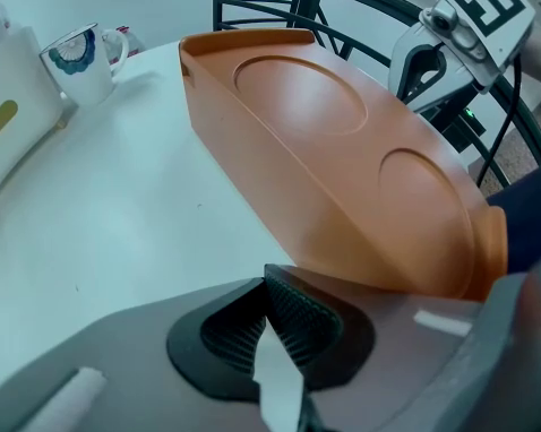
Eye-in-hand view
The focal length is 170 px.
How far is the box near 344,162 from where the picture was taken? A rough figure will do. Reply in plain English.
Its depth is about 8 cm.

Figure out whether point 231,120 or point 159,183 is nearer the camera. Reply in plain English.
Point 231,120, it seems.

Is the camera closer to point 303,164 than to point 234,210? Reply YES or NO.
YES.

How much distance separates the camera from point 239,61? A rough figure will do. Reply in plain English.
The camera is 9 cm from point 239,61.

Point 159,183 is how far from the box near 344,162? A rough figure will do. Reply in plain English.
Just about 13 cm.

